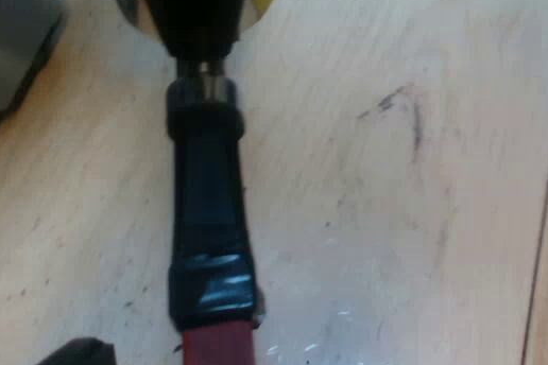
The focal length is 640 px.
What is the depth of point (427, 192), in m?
0.326
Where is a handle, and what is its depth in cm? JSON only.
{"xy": [212, 277], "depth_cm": 18.3}
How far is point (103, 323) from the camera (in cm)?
29.7
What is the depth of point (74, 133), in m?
0.336
